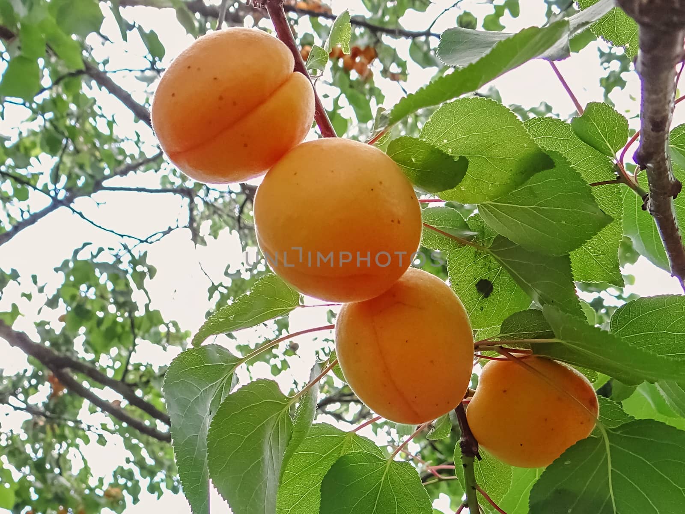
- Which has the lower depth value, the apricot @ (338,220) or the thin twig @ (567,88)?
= apricot
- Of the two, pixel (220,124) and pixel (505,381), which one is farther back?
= pixel (505,381)
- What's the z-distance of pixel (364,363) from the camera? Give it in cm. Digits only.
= 17.6
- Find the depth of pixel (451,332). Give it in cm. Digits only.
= 17.6
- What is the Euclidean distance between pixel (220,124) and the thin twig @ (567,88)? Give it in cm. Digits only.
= 12.4
